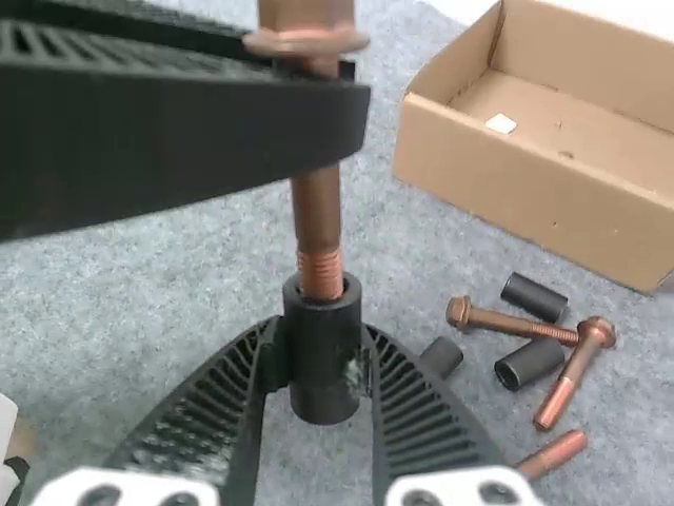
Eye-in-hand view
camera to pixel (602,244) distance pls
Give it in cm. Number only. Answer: 29.0
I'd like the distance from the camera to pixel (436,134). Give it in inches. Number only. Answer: 12.0
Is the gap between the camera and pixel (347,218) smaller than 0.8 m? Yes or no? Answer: yes
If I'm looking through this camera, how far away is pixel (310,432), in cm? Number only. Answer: 24.1
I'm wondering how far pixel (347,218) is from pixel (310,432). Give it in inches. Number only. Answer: 5.7
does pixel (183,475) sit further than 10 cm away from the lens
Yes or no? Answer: no
